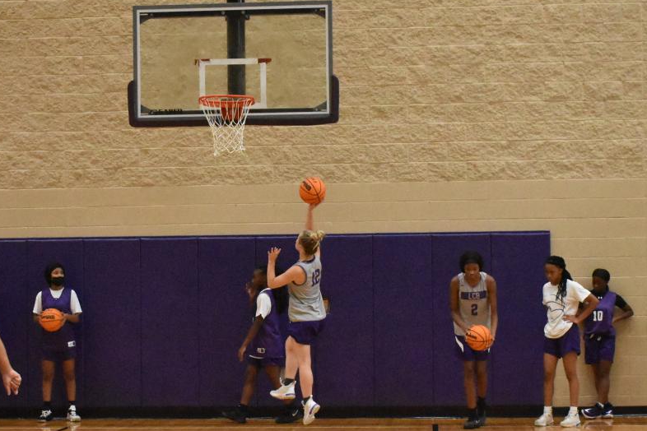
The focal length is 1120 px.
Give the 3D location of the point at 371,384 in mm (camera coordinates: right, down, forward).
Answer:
(519, 1823, 12013)

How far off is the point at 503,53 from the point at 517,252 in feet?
7.05

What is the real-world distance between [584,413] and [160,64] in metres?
5.68

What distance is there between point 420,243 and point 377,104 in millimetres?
1577

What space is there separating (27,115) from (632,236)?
6.72 meters

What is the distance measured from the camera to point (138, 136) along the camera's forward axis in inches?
489

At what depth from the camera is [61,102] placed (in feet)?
40.9

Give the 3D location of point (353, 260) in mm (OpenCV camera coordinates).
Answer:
(323, 485, 12081)

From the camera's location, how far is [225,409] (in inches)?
474

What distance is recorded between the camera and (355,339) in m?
12.0

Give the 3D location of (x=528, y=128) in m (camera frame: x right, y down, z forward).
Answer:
(2.20, -0.93, 12.11)

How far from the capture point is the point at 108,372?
12.2 metres

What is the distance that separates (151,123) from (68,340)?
3158mm

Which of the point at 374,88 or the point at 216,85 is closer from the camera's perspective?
the point at 216,85

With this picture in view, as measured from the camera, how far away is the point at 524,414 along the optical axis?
12.0 meters

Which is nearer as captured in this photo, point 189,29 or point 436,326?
point 189,29

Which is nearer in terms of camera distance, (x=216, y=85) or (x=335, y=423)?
(x=216, y=85)

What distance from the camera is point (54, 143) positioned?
12.5 m

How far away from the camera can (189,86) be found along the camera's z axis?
9.87 m

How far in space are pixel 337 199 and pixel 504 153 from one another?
6.07 ft

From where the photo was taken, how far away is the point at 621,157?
12.0 m
